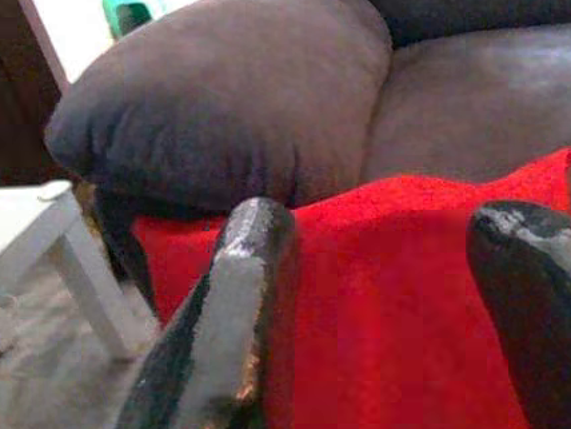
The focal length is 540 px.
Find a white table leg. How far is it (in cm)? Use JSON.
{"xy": [75, 254], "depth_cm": 80.9}
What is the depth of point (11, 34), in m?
1.078
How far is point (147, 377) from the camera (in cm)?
6.0
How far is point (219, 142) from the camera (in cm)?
42.3
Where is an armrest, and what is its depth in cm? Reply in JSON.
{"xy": [238, 98], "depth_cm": 43.4}
